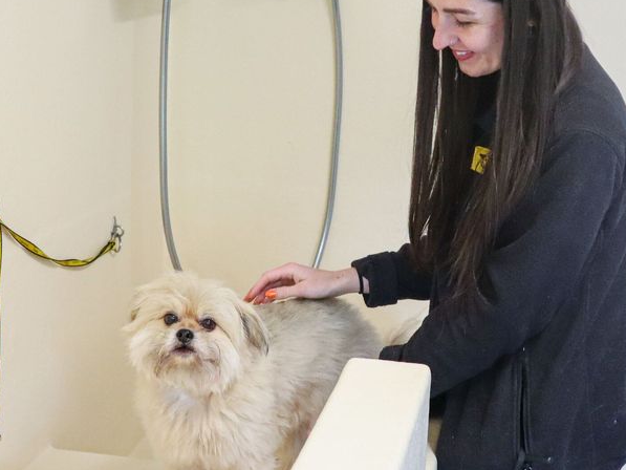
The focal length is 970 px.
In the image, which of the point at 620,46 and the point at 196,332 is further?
the point at 620,46

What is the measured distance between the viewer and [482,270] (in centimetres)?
131

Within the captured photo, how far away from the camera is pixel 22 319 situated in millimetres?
1822

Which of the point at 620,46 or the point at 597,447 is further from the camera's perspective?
the point at 620,46

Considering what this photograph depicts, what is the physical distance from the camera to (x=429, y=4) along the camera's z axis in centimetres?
141

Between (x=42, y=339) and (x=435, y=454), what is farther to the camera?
(x=42, y=339)

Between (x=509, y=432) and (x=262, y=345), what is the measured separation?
0.53 metres

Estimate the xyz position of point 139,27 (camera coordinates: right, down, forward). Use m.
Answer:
(-0.40, -0.48, 2.24)

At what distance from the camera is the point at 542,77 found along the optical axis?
1.23 m

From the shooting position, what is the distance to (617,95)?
4.12 feet

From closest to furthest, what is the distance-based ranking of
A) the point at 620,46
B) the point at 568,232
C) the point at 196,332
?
1. the point at 568,232
2. the point at 196,332
3. the point at 620,46

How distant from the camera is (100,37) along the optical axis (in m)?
2.04

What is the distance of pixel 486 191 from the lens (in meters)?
1.29

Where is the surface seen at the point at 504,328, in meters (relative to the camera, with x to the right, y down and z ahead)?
(0.25, 0.12, 1.27)

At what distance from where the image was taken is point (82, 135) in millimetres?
2011

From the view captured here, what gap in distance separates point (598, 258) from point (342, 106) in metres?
1.14

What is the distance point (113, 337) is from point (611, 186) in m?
1.41

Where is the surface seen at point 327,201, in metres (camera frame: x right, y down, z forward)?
(0.04, -0.08, 2.37)

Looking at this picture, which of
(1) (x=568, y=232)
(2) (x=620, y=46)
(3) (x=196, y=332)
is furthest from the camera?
(2) (x=620, y=46)

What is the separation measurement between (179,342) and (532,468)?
65 centimetres

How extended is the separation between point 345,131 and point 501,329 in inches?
45.3

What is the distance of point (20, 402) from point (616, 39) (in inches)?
57.7

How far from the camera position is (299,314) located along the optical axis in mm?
1821
